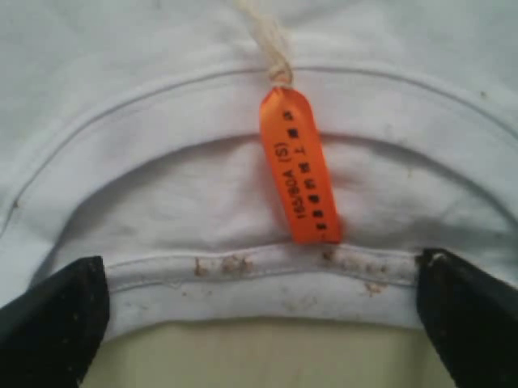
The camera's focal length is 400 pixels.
The camera is separated from the white T-shirt near [133, 166] by 121 millimeters.
The estimated width of the orange neck tag near [290, 137] is 15 millimeters.
The vector from the orange neck tag near [290, 137] to the white T-shirt near [133, 166] has a length of 48 millimeters.
The range from the camera to the orange neck tag near [290, 137] is 110 millimeters.
Judging from the image, the orange neck tag near [290, 137] is about 47 millimeters long.
